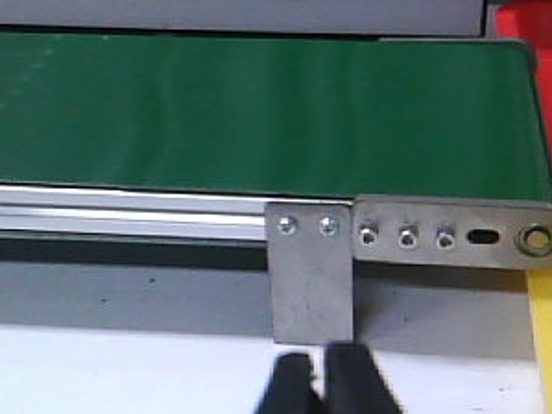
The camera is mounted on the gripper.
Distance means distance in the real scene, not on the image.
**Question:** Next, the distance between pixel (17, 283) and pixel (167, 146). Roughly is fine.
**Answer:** Close to 104 mm.

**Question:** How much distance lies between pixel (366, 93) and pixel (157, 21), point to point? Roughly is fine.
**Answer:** 287 mm or so.

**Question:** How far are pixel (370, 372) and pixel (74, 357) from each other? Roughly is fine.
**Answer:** About 294 mm.

